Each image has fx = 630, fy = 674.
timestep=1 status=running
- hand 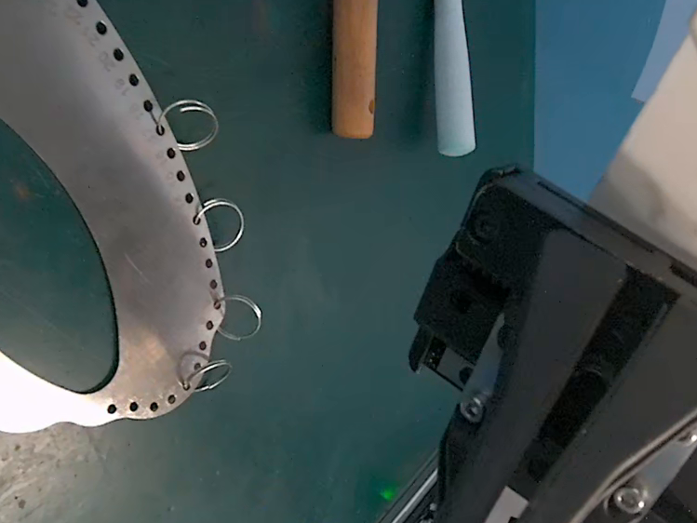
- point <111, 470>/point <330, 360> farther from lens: Point <330, 360>.
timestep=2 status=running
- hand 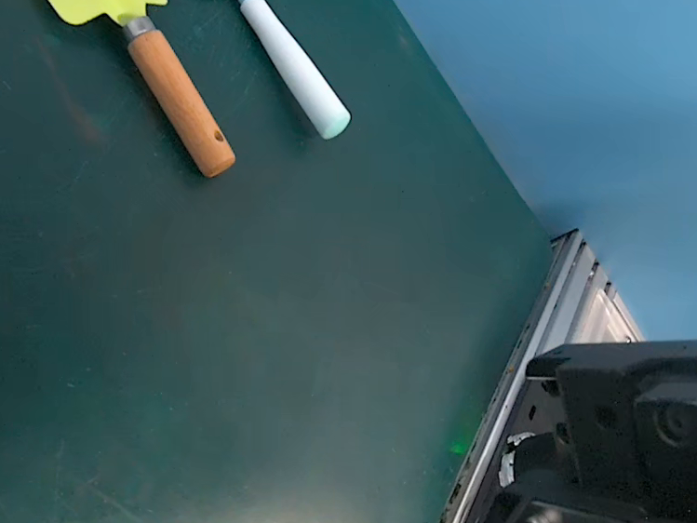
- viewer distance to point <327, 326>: 43.8 centimetres.
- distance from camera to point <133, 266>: 37.2 centimetres.
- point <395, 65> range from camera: 58.6 centimetres.
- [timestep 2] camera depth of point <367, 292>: 47.2 centimetres.
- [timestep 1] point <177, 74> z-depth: 28.5 centimetres.
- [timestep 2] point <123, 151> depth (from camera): 39.3 centimetres.
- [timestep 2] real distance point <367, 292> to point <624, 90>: 33.0 centimetres.
